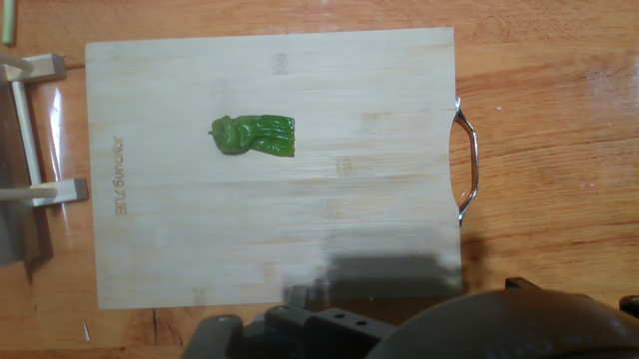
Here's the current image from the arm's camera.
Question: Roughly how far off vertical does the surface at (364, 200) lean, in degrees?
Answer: 88

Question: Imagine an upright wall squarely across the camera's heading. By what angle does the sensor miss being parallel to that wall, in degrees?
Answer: 89

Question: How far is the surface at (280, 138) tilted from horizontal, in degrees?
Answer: 9

